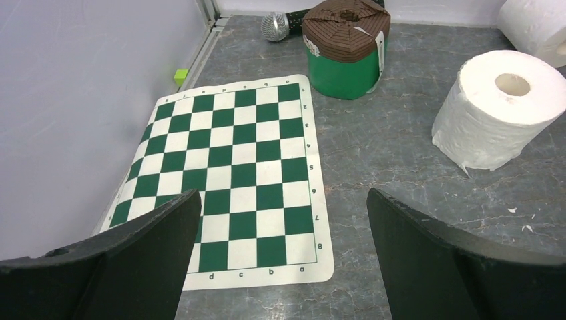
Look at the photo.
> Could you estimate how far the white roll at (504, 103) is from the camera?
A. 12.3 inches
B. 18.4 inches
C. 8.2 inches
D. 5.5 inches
A
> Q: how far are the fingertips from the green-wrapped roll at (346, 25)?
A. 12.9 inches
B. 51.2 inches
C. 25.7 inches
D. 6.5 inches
A
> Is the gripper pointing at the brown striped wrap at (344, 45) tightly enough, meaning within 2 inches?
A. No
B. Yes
A
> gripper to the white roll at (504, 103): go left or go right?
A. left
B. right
B
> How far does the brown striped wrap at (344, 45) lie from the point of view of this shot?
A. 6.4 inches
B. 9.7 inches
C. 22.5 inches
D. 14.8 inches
D
